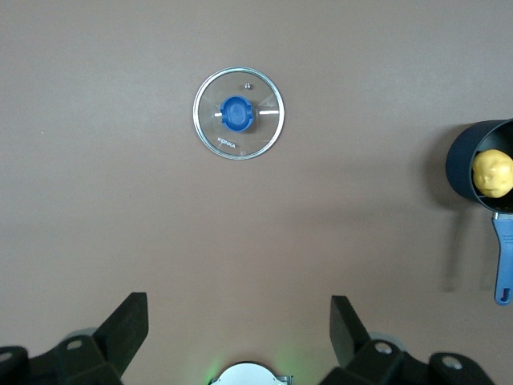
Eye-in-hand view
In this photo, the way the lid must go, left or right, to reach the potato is right.
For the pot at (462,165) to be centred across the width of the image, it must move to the left.
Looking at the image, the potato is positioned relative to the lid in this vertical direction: down.
